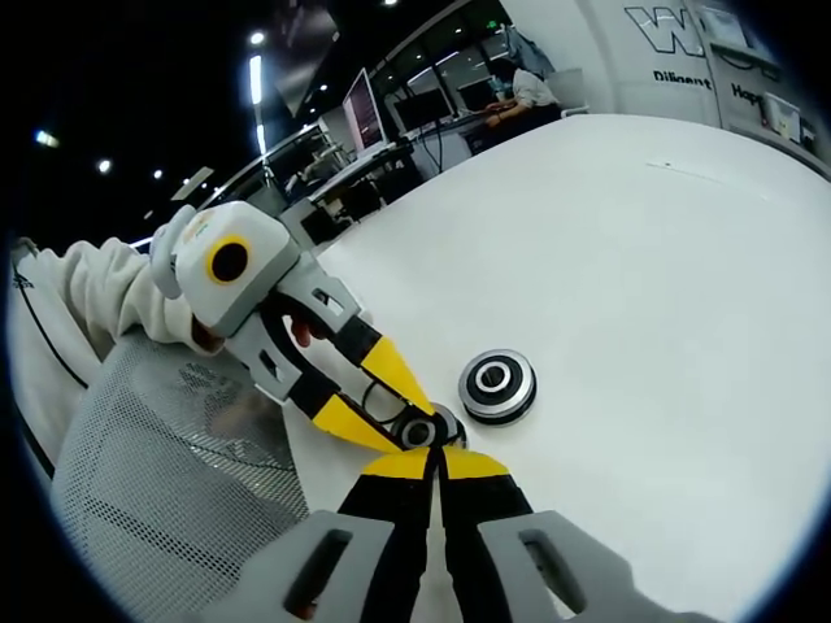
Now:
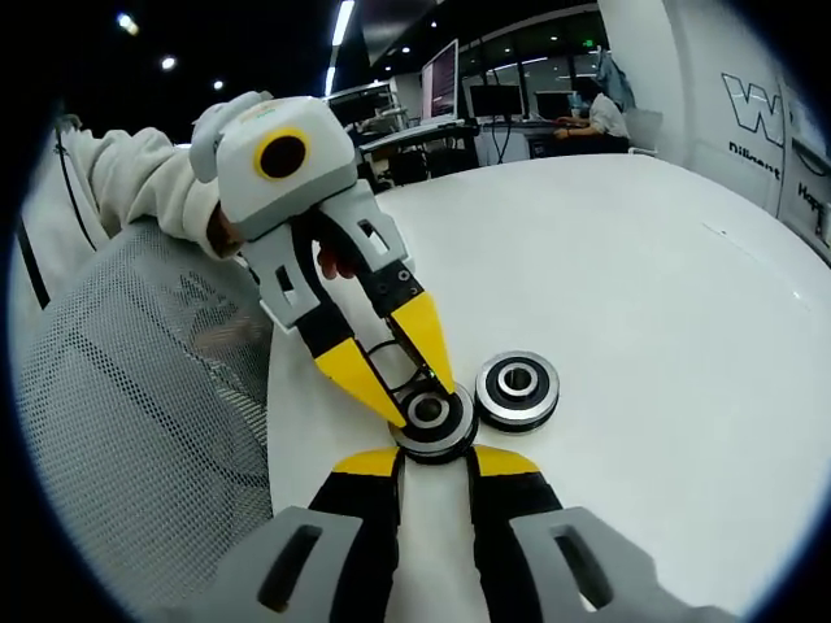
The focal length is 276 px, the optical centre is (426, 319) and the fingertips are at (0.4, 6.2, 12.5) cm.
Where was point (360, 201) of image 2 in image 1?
[308, 273]
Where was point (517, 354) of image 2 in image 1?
[489, 354]
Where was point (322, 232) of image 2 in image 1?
[288, 308]
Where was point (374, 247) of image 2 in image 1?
[331, 310]
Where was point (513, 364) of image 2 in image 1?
[486, 364]
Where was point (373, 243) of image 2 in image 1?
[329, 307]
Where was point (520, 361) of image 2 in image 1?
[492, 360]
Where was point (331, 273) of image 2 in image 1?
[305, 340]
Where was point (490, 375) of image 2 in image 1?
[469, 380]
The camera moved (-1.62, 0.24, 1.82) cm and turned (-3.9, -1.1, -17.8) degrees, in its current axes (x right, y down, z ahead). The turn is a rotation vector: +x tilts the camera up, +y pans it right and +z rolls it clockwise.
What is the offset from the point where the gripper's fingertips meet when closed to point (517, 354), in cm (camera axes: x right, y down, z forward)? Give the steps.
Same point in image 1: (489, 354)
Lens distortion: too large to triangulate
Depth ≈ 13.8 cm
Right of the camera ≈ 4.8 cm
Down from the camera ≈ 1.8 cm
Offset = (right, down, depth) - fingertips = (4.8, 1.8, 13.8) - (0.4, 6.2, 12.5) = (4.4, -4.4, 1.3) cm
Is that point where the fingertips would close? no
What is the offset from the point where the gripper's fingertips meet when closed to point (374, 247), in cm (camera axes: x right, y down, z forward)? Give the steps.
Same point in image 1: (331, 310)
Lens distortion: too large to triangulate
Depth ≈ 13.5 cm
Right of the camera ≈ -2.6 cm
Down from the camera ≈ -3.7 cm
Offset = (right, down, depth) - fingertips = (-2.6, -3.7, 13.5) - (0.4, 6.2, 12.5) = (-3.0, -9.9, 1.0) cm
Is that point where the fingertips would close? no
